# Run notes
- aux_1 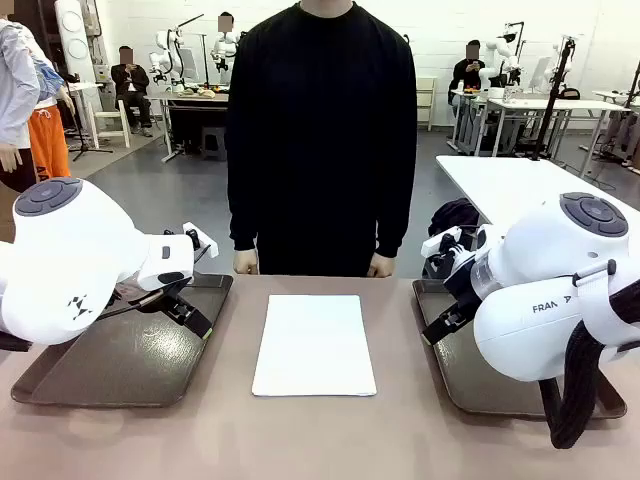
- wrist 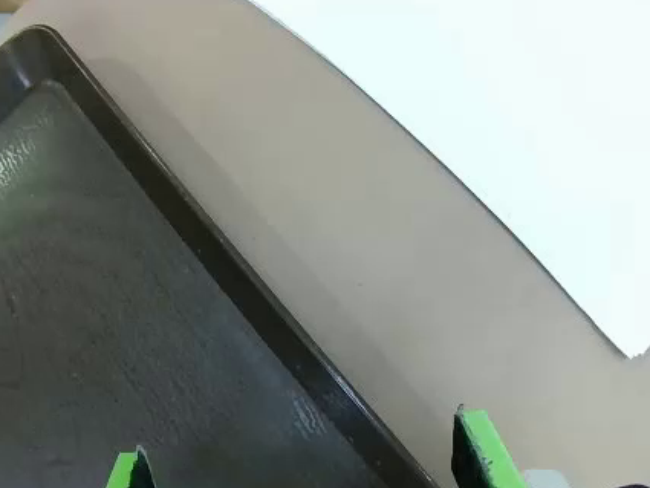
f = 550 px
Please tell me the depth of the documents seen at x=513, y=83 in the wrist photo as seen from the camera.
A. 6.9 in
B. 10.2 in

B

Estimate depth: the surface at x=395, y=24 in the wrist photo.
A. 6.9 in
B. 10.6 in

B

